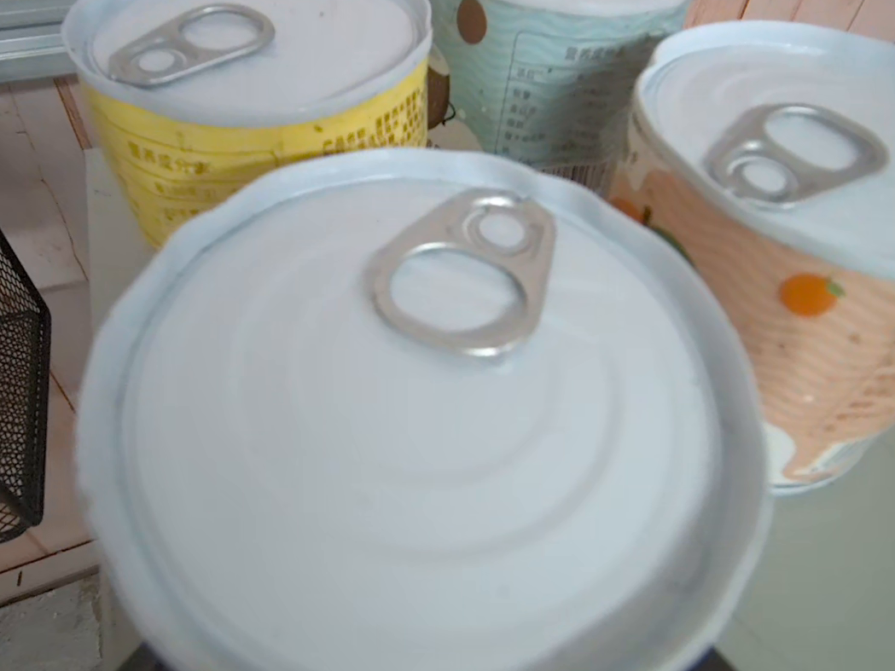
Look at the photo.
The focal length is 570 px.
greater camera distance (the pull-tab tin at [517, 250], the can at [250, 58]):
The can
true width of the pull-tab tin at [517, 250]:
0.022 metres
